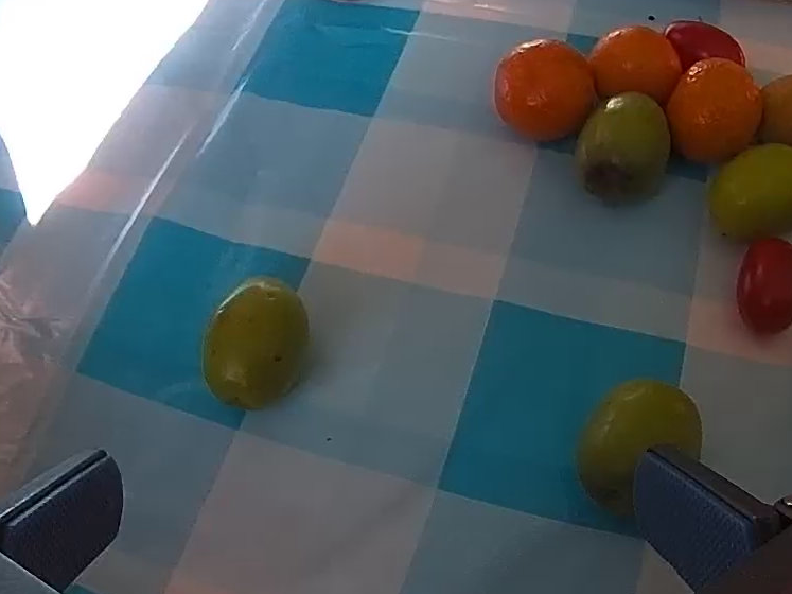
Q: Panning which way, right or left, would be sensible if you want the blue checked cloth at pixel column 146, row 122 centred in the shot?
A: left
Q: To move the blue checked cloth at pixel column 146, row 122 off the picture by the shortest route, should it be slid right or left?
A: left
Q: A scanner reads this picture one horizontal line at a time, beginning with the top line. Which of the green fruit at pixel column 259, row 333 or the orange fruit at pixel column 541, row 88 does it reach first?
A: the orange fruit
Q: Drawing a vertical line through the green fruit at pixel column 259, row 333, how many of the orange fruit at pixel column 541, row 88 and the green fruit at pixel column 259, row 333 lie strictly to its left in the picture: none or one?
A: none
